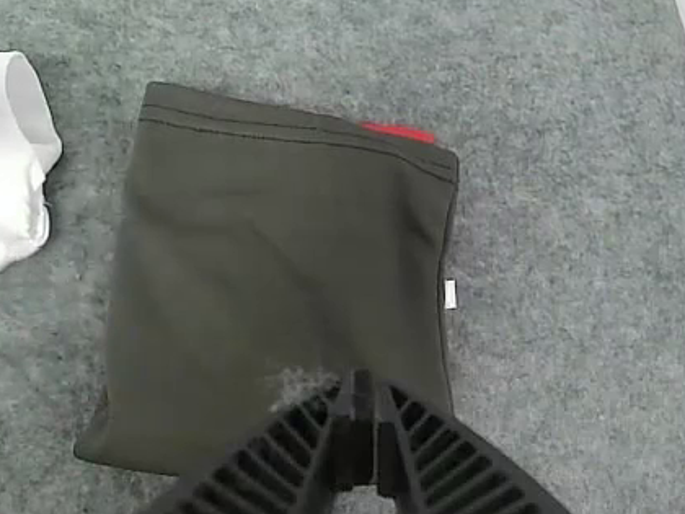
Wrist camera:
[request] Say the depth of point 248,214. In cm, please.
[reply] Approximately 32.9 centimetres.
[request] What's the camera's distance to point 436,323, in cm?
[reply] It's roughly 33.5 centimetres from the lens.
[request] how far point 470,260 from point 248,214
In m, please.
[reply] Just about 0.135 metres.
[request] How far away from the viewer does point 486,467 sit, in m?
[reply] 0.105 metres, roughly.
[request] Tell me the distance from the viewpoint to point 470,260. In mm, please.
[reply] Estimated at 402 millimetres.
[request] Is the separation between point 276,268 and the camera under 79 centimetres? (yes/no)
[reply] Yes
